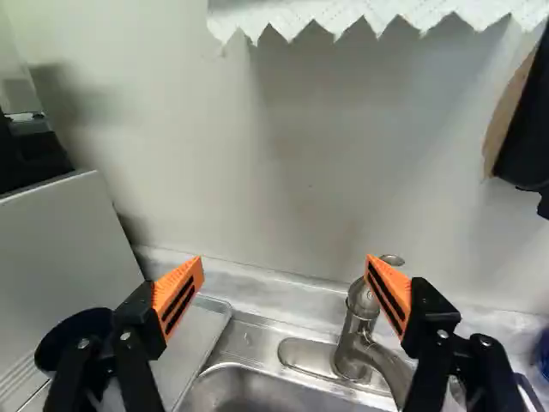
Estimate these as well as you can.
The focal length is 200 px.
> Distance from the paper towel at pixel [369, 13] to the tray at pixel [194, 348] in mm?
518 millimetres.
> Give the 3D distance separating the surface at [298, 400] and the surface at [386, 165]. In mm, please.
432 millimetres.
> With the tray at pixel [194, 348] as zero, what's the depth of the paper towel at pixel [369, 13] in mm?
-301 millimetres.
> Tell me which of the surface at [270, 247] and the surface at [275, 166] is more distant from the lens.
The surface at [270, 247].
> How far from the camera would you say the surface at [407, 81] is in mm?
254 millimetres.
